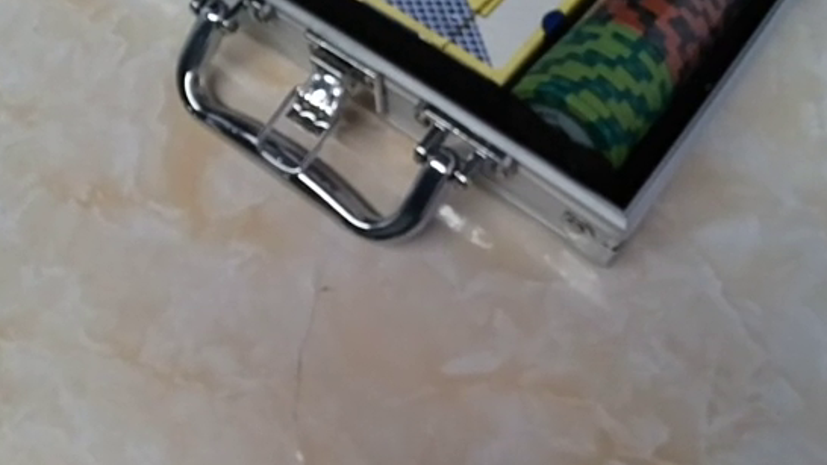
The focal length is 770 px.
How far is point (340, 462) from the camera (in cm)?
22.3
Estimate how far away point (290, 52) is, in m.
0.260
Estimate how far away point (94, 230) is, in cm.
24.9
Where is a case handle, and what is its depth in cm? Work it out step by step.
Pixel: (217, 6)
Edge pixels: (274, 172), (337, 81)
Apparent size = √((337 − 274)² + (172 − 81)²) = 111 px
Physical size ≈ 3.5 cm
Distance from the camera = focal length × physical size / apparent size = 770 × 3.5 / 111 = 24.3 cm
